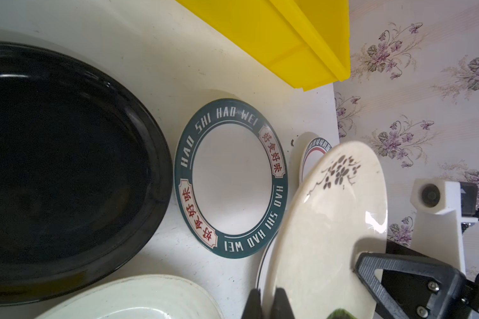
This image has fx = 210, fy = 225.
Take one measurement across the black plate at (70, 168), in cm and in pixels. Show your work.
Physical span ≈ 14.8 cm
Edge pixels: (70, 57), (70, 291)
Span in the image = 291 - 57 = 234 px
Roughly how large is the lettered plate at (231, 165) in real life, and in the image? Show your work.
Physical span ≈ 17.5 cm
Edge pixels: (227, 257), (234, 99)
Span in the image = sqrt((234 - 227)^2 + (257 - 99)^2) = 158 px
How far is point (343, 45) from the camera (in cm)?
34.9
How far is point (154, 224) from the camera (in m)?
0.181
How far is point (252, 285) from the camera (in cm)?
28.8
